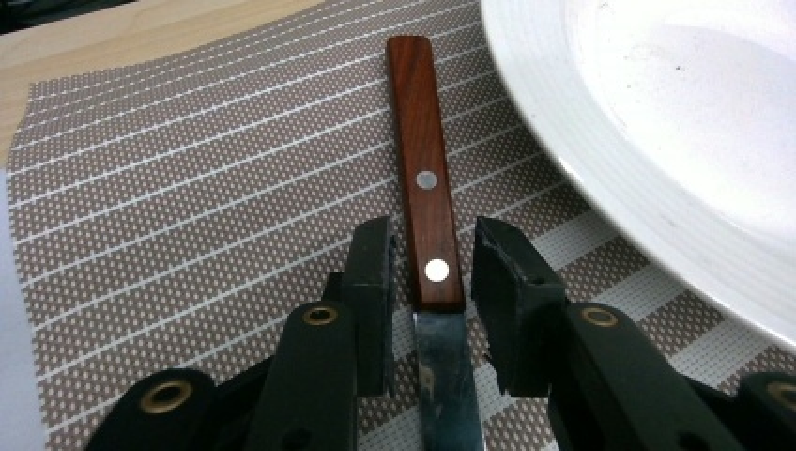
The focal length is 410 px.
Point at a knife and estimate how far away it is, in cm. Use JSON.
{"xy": [449, 403], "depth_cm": 8.3}
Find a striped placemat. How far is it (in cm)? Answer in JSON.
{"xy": [203, 168], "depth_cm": 12.3}
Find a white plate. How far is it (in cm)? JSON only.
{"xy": [650, 81], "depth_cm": 14.1}
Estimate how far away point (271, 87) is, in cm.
14.0
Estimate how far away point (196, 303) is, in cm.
10.5
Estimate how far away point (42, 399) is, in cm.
9.4
